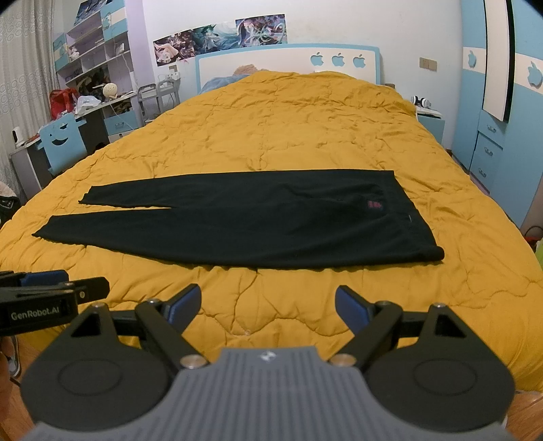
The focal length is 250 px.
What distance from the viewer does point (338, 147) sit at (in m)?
0.754

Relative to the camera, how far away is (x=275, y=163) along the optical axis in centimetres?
69.6

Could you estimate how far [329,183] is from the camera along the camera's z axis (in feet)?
1.923

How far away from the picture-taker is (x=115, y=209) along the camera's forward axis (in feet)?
1.927

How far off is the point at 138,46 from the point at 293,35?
55.18 inches

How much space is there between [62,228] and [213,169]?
46.2 centimetres

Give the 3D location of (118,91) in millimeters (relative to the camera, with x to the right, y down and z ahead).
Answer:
(-1496, -1329, 1879)

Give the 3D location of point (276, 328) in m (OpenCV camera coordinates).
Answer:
(0.005, 0.119, 0.282)

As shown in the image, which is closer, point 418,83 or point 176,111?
point 176,111

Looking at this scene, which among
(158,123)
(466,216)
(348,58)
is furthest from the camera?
(348,58)

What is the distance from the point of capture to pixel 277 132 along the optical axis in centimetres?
93.6

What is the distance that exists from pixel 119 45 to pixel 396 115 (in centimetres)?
240.0

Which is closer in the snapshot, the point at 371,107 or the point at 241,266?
the point at 241,266

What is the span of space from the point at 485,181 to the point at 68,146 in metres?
3.397

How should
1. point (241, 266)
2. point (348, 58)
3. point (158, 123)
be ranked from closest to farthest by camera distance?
1. point (241, 266)
2. point (158, 123)
3. point (348, 58)

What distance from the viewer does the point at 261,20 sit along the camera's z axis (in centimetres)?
154.8

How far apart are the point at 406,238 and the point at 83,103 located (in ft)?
9.236

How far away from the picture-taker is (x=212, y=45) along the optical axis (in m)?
1.739

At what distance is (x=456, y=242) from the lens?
382 mm

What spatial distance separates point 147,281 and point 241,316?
163mm

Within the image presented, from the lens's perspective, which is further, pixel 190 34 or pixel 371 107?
pixel 190 34

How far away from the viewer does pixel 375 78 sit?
1612 mm

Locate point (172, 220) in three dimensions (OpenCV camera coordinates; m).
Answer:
(-0.205, -0.015, 0.494)
